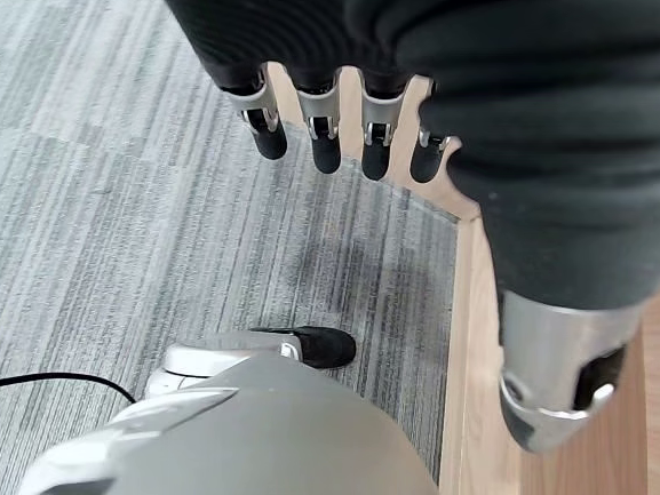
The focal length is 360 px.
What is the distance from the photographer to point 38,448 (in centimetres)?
51.5

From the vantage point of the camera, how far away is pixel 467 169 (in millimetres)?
66

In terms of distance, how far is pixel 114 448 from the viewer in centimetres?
14.6

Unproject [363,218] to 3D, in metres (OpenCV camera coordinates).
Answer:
(0.063, -0.054, 0.668)

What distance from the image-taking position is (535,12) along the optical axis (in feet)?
0.146

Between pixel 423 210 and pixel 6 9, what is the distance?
2.786 feet

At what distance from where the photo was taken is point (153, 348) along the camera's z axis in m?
0.566

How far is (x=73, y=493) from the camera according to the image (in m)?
0.133

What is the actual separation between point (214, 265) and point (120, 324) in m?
0.161

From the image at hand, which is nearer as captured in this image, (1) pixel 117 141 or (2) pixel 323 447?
(2) pixel 323 447

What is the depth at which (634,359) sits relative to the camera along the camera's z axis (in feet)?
1.981

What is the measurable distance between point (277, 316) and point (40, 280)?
1.178ft

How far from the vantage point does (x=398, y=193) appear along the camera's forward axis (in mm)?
692

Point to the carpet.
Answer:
[103, 193]

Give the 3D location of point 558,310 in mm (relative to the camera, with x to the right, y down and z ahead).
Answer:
(44, 12, 66)

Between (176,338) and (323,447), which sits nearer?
(323,447)

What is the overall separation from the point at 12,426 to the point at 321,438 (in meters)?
0.602
